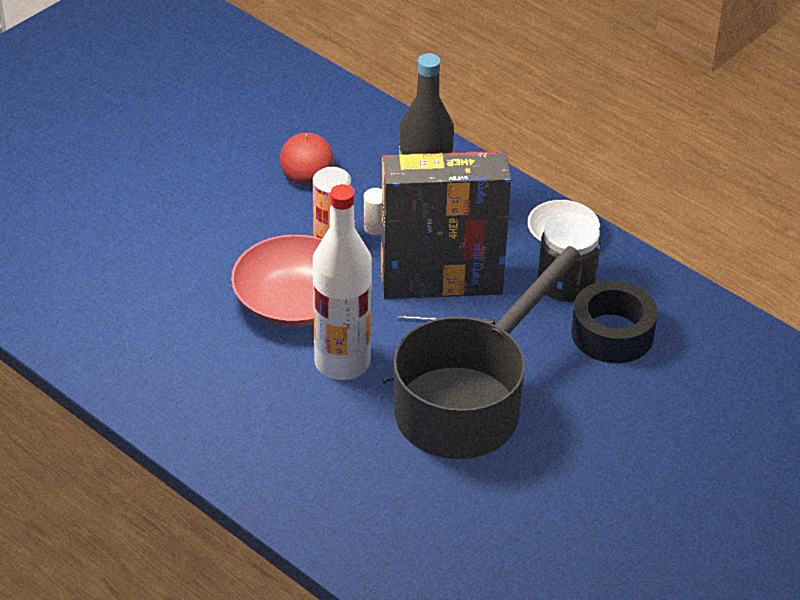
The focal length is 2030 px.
Question: Camera-to-box @ (444, 224) range? Measure in m.
Answer: 2.76 m.

Question: I need to know if the spot at pixel (294, 194) is closer than 2 m to the camera. Reply YES or NO.
Answer: NO.

Question: In this picture, how far from the camera is the jar @ (576, 237)? Measure in m.
Answer: 2.79 m.

Question: Along the viewing direction, how far away is the bowl @ (278, 280)? Measure in m.
Answer: 2.86 m.

Question: distance from camera to the spot at pixel (425, 183)? Measure in m.
Answer: 2.70 m.

